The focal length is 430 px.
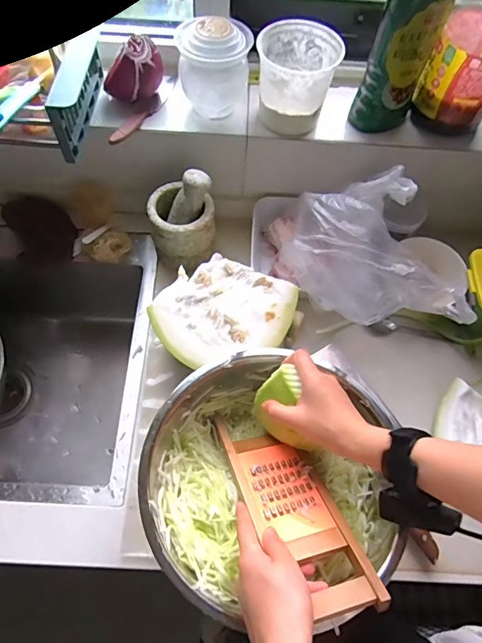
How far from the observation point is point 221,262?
595 millimetres

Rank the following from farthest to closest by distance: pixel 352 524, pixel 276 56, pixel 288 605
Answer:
pixel 276 56, pixel 352 524, pixel 288 605

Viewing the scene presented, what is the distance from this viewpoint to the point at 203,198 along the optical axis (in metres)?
0.645

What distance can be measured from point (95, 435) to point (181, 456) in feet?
1.062

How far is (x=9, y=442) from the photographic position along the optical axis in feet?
2.534

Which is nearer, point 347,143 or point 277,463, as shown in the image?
point 277,463

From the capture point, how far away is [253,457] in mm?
522

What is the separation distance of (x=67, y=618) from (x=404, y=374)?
3.830ft

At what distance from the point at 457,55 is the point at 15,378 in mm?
893

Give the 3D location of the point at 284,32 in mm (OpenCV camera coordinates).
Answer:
(62, -410, 624)

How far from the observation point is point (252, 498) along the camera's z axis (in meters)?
0.474

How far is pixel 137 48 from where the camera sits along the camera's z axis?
613 mm

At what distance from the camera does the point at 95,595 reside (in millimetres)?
1225

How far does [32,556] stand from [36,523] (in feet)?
0.125

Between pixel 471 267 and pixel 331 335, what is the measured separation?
235mm

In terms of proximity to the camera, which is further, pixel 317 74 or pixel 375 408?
pixel 317 74

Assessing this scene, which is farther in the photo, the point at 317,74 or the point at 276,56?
the point at 276,56

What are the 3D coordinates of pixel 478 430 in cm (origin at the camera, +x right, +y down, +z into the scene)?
(32.9, 15.2, 59.8)

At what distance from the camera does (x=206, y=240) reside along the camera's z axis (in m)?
0.683

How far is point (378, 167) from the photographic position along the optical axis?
71.1 cm

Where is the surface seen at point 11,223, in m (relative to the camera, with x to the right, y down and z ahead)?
(-0.388, -0.165, 0.724)

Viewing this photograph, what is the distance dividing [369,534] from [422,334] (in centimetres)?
35.0

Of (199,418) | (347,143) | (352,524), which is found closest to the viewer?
(352,524)
